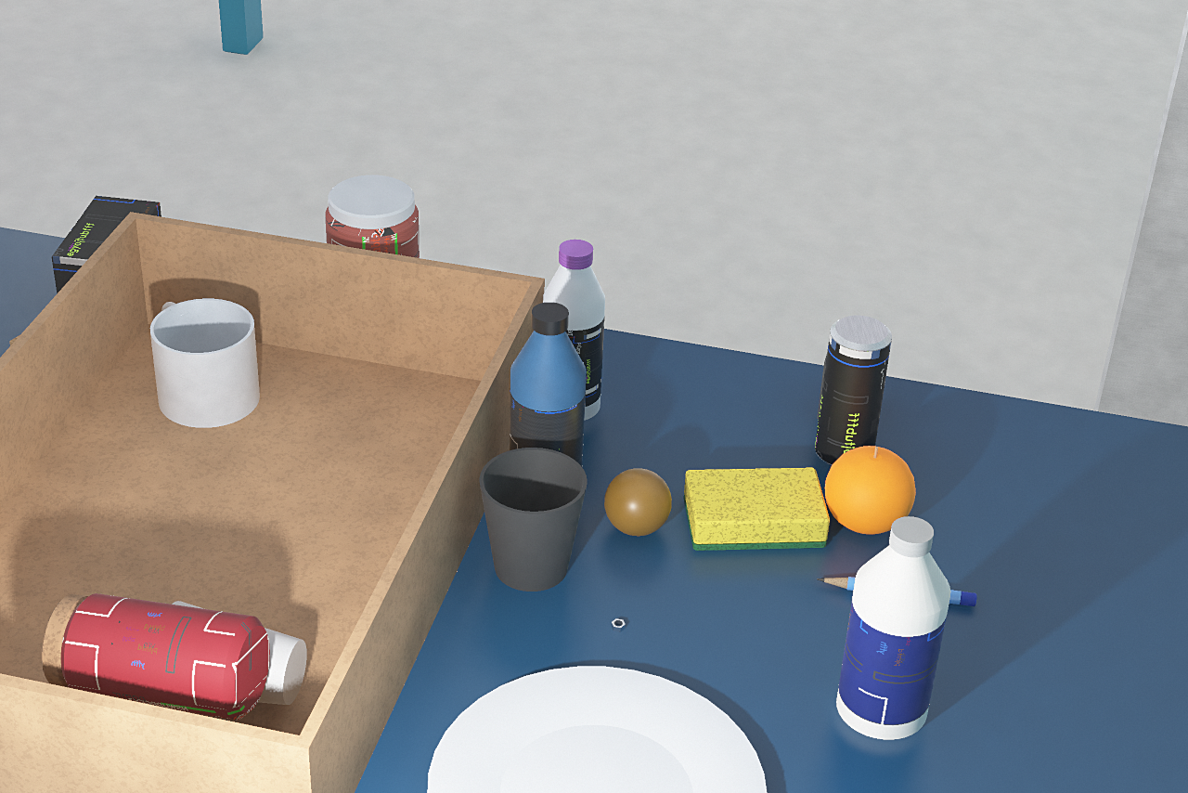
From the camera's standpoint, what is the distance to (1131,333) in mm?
2579

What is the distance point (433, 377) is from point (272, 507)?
0.770 feet

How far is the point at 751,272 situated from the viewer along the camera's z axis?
3145 mm

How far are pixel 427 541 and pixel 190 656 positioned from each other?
0.715 ft

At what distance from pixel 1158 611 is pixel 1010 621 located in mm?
126

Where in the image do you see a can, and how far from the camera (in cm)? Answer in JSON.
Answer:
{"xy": [852, 386], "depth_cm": 163.3}

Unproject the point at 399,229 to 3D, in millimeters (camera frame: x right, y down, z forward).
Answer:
(-180, -154, 1756)

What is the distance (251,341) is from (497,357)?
0.790 feet

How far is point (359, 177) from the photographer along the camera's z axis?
1795mm

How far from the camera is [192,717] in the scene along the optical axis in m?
1.245

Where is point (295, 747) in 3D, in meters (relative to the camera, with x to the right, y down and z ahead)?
(-0.193, 0.227, 1.228)

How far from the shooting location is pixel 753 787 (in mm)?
1356

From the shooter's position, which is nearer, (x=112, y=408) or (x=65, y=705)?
(x=65, y=705)

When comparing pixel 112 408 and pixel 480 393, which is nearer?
pixel 480 393

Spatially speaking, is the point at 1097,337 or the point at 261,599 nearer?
the point at 261,599

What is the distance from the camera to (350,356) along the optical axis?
1795mm

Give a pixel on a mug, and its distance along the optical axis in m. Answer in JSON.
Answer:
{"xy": [209, 375], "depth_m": 1.667}

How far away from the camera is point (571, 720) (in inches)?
55.73

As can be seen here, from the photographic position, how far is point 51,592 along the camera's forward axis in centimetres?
151.2
